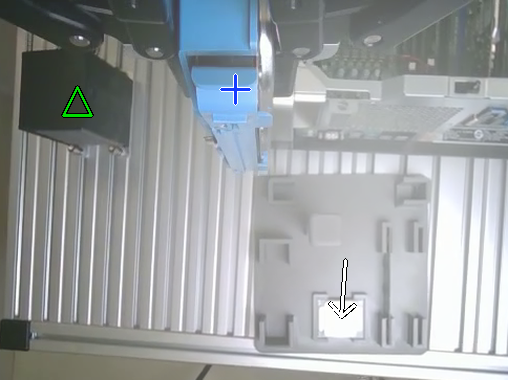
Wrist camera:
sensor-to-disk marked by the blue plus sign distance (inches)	4
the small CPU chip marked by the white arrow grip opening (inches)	2
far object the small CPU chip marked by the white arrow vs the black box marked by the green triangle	small CPU chip
